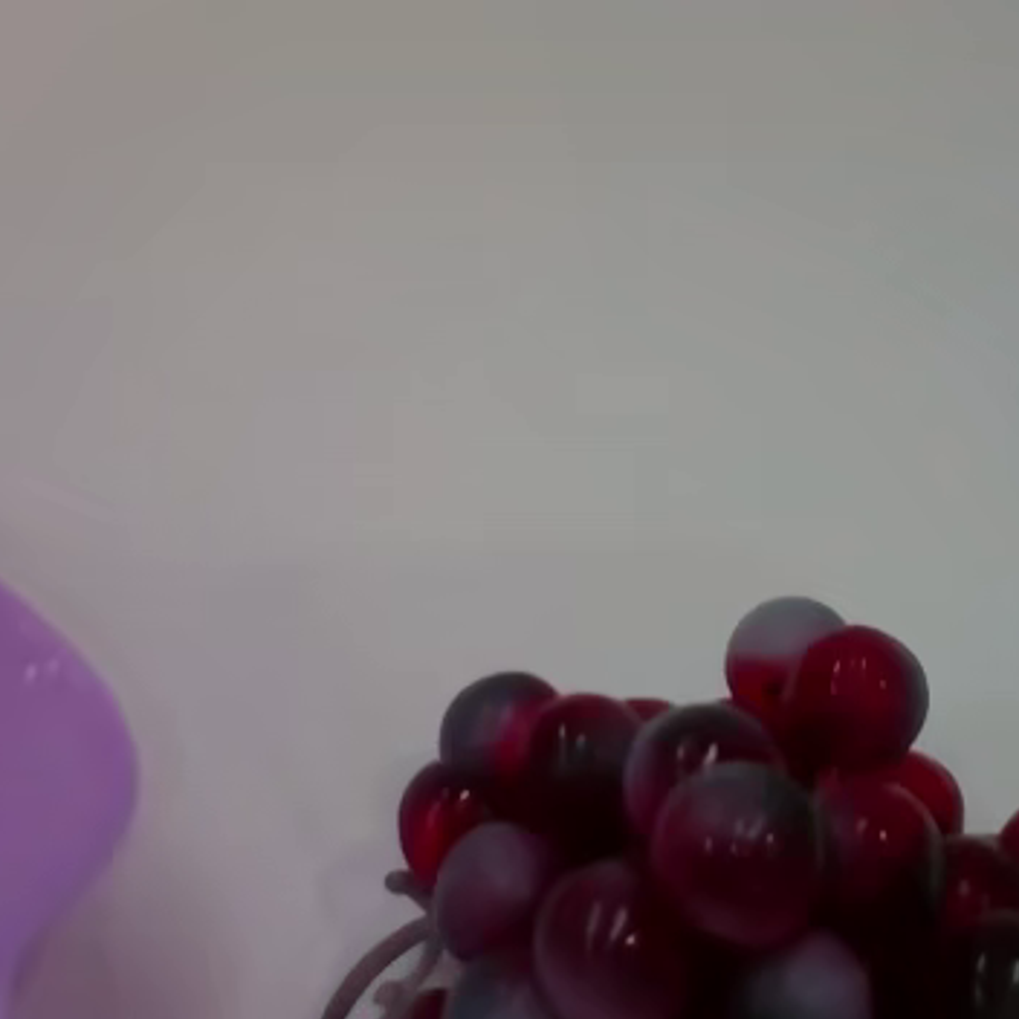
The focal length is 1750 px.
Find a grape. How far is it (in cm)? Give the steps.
Location: (606, 942)
Endpoints: (541, 989), (673, 923)
Size in the image = √((673 − 541)² + (989 − 923)²) = 148 px
Actual size ≈ 1.7 cm
Depth = focal length × actual size ÷ size in the image = 1750 × 1.7 ÷ 148 = 20.1 cm
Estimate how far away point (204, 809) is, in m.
0.276
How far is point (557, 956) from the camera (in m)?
0.197
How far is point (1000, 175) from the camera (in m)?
0.396
